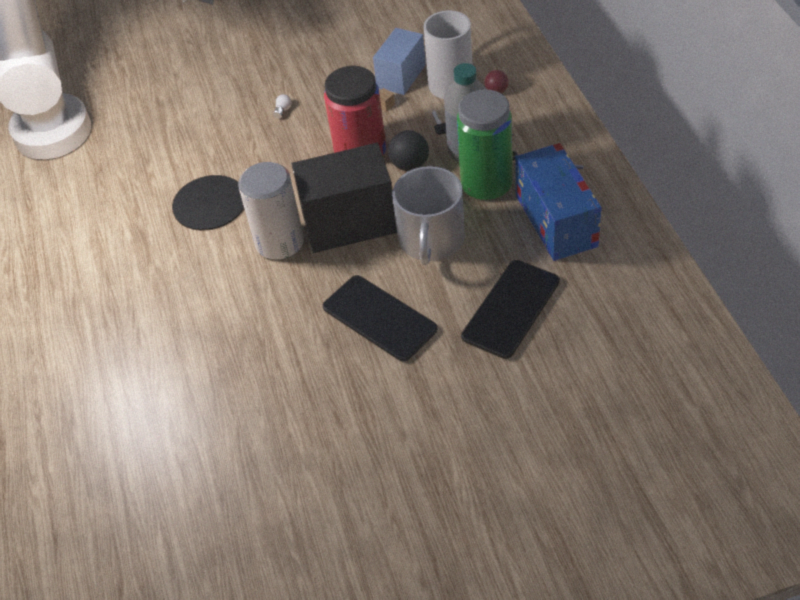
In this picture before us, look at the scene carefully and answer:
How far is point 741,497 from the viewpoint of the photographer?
120.7cm

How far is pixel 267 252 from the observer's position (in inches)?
57.84

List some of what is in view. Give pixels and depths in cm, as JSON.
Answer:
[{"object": "block", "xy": [387, 99], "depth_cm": 163.6}, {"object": "box", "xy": [557, 201], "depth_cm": 140.2}]

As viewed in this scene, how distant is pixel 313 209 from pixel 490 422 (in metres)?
0.36

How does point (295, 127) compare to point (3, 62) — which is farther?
point (295, 127)

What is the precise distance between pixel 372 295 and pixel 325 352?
99mm

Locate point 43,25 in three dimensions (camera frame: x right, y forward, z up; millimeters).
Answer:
(-590, 1856, 454)

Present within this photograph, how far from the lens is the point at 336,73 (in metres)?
1.51

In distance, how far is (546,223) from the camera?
4.651 ft

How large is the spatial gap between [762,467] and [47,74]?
1.06m

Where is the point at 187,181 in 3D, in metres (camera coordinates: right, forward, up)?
(-0.302, 1.591, 0.168)

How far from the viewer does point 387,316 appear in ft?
4.58

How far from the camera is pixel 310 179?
143.3 cm

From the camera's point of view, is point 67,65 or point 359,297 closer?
point 359,297

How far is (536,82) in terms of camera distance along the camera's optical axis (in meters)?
1.66

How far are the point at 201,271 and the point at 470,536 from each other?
524mm

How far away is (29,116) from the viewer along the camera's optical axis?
1.61 metres

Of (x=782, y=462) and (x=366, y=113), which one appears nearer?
(x=782, y=462)
